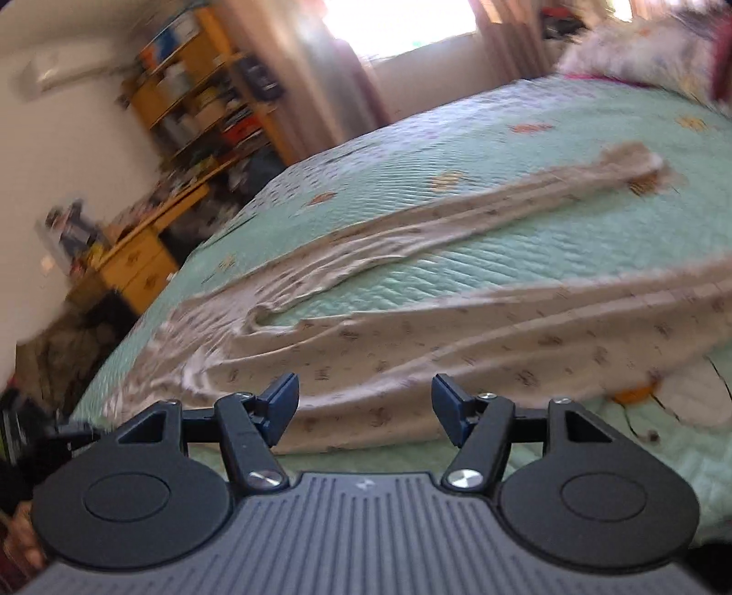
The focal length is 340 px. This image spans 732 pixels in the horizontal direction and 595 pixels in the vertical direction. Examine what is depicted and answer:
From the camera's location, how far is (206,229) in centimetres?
222.6

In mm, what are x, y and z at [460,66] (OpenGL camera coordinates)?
(679, 1674, -1979)

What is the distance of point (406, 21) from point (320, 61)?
791 millimetres

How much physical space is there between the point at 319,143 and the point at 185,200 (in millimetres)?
1067

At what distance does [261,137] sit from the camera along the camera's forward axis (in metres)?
2.17

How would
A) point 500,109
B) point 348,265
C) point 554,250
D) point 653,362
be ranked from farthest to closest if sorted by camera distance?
1. point 500,109
2. point 348,265
3. point 554,250
4. point 653,362

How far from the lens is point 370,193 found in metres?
0.73

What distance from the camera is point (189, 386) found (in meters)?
0.42

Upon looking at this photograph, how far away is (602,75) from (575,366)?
129.4cm

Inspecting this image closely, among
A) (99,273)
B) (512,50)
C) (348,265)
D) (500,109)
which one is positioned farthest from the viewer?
(512,50)

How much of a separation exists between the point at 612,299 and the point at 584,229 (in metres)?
0.13

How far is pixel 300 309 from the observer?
0.46 m

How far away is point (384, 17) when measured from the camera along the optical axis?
79.01 inches

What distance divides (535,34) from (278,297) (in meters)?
2.42

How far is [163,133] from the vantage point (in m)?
2.19

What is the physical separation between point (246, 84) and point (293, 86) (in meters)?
0.35

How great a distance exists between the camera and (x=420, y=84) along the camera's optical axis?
6.918ft

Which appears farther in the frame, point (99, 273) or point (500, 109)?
point (99, 273)

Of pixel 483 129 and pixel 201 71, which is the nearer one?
pixel 483 129

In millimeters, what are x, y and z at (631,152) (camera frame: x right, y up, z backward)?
(408, 226, -370)

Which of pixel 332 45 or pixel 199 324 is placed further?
pixel 332 45

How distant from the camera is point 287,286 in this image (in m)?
0.54

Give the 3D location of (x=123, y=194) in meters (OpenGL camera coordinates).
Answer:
(-1.748, 0.747, -1.910)
